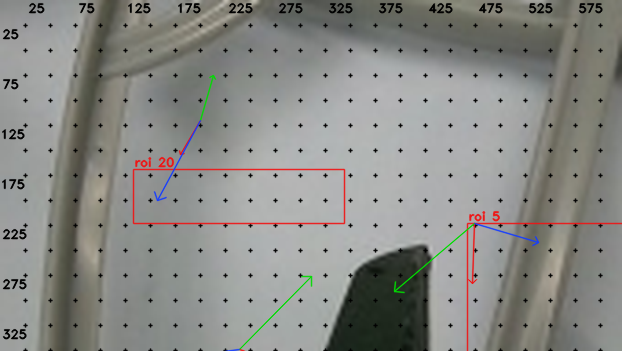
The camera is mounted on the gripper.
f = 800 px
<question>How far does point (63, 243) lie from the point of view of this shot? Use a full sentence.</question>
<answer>Point (63, 243) sits 0.17m from the camera.</answer>
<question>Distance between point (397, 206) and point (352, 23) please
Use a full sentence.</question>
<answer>Point (397, 206) and point (352, 23) are 0.04m apart.</answer>
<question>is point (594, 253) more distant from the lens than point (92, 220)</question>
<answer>no</answer>
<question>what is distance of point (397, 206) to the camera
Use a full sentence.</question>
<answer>Point (397, 206) sits 0.16m from the camera.</answer>
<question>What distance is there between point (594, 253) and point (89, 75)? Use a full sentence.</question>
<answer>The actual distance between point (594, 253) and point (89, 75) is close to 0.11m.</answer>
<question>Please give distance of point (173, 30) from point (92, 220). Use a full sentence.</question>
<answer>The distance separating point (173, 30) and point (92, 220) is roughly 0.04m.</answer>
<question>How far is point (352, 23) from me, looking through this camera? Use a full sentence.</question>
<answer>From where the picture was taken, point (352, 23) is about 0.18m away.</answer>
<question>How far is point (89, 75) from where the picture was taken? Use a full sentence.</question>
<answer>The distance between the lens and point (89, 75) is 0.18m.</answer>
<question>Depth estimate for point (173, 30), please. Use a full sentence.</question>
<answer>The picture puts point (173, 30) at a depth of 0.18m.</answer>
